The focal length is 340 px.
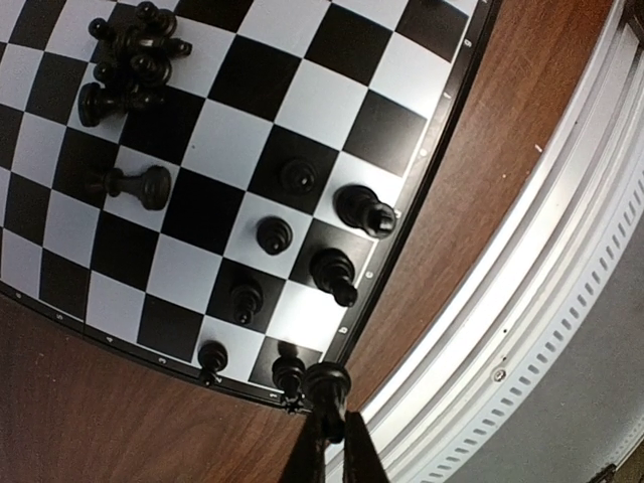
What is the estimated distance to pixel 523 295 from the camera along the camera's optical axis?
0.658 ft

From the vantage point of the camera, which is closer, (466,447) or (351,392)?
(351,392)

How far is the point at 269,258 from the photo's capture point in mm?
152

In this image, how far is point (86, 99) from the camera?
0.103 metres

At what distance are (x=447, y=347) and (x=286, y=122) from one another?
16.3cm

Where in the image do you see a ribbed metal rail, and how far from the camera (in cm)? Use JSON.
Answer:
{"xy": [524, 332], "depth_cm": 20.8}

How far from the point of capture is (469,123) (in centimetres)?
16.5

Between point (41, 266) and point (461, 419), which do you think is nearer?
point (41, 266)

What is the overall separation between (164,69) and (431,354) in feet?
0.696

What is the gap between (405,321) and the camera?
0.192m

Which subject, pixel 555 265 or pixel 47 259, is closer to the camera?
pixel 47 259

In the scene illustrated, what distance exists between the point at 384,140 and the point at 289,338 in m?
0.105

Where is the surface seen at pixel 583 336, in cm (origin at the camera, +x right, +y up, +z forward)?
(20.9, -7.1, 22.3)

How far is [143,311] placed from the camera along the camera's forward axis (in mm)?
150

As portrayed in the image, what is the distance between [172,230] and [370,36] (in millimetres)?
125

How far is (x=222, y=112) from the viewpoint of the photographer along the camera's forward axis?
0.430 feet

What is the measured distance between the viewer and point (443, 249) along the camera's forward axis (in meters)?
0.183

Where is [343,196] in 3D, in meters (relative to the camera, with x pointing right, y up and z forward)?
(0.005, 0.024, 0.146)
